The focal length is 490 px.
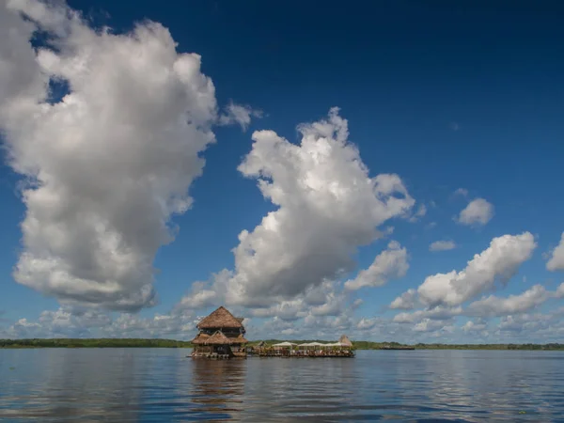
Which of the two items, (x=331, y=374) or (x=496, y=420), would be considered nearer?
(x=496, y=420)

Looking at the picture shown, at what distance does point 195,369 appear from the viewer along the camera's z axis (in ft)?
193

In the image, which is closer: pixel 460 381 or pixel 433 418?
pixel 433 418

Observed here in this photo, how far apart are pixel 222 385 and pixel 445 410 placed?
707 inches

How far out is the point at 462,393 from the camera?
36094 millimetres

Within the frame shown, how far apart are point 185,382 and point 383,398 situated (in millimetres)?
18412

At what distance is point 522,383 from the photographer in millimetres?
46312

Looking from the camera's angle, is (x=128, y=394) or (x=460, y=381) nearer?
(x=128, y=394)

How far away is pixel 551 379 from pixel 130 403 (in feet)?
147

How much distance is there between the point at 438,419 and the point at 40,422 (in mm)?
18366

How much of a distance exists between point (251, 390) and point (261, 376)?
1396 cm

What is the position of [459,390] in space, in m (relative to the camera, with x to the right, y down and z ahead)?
(13.85, 13.99, 38.22)

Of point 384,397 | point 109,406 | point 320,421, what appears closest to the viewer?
point 320,421

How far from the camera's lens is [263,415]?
23.9 m

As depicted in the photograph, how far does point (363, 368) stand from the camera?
6750 cm

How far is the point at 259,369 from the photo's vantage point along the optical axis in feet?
194

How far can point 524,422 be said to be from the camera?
76.7ft

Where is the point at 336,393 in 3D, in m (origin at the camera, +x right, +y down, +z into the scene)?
(3.78, 12.52, 33.66)

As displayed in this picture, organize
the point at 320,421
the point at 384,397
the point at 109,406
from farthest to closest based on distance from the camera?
the point at 384,397
the point at 109,406
the point at 320,421

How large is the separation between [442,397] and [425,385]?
348 inches

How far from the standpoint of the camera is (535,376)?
56219mm

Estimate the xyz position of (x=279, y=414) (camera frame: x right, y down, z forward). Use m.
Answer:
(-0.12, 10.05, 24.27)

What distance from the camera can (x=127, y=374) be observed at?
53.5 m
